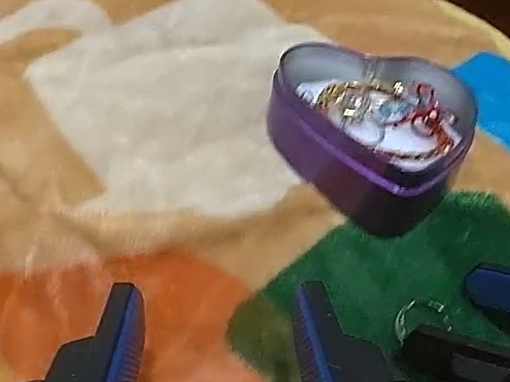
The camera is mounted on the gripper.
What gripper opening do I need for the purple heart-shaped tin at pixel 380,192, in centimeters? Approx. 9.0 cm.
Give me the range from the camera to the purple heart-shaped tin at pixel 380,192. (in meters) Approx. 0.198 m.
